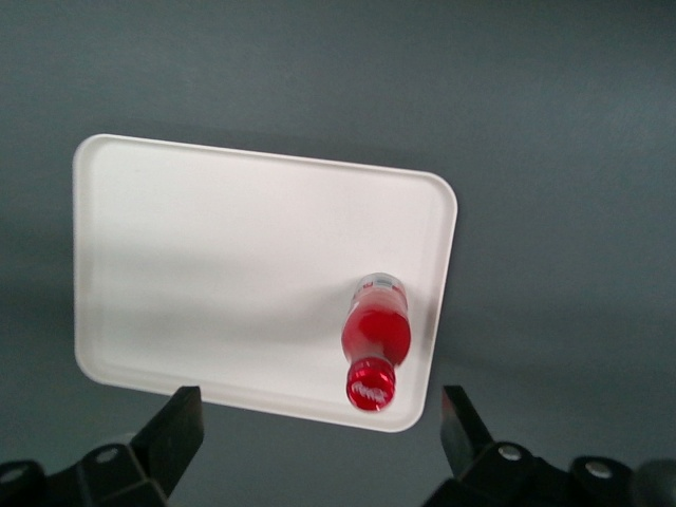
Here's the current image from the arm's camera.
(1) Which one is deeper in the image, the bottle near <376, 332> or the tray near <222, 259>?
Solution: tray
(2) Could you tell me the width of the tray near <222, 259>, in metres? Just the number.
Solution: 0.265
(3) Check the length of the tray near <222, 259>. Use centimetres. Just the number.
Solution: 37.7
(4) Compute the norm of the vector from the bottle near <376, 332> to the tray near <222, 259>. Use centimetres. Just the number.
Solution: 20.5
